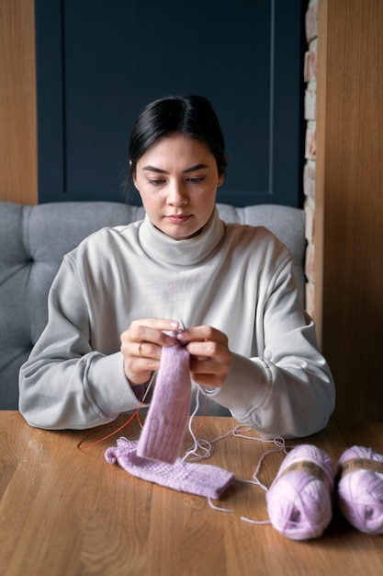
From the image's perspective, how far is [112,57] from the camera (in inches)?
89.5

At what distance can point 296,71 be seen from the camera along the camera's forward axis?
7.41ft

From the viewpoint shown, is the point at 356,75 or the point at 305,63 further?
the point at 305,63

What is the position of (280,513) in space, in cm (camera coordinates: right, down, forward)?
(12, 30, 101)

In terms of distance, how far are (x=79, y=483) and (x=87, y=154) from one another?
138 centimetres

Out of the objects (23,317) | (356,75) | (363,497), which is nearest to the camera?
(363,497)

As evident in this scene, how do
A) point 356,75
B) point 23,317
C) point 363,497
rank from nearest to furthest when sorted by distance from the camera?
1. point 363,497
2. point 356,75
3. point 23,317

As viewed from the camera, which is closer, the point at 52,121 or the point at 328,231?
the point at 328,231

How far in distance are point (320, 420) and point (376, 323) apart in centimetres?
61

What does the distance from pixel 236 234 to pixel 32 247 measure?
70 cm

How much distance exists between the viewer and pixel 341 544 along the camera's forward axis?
1.01m

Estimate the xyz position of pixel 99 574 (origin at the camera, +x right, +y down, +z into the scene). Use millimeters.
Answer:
(-113, 353, 926)

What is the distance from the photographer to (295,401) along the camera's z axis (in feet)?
4.38

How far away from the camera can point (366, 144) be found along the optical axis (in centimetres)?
180

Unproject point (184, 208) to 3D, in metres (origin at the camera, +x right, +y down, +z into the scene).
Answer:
(-0.01, -0.16, 1.47)

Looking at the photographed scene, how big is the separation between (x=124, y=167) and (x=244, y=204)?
0.39 metres

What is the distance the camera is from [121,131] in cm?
231

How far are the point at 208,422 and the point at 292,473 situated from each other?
37 cm

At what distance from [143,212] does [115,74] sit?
48 cm

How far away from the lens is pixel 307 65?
2.21m

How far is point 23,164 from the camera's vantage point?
2.34 meters

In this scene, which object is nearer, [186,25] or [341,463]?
[341,463]

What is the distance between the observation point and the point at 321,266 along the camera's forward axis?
6.17 feet
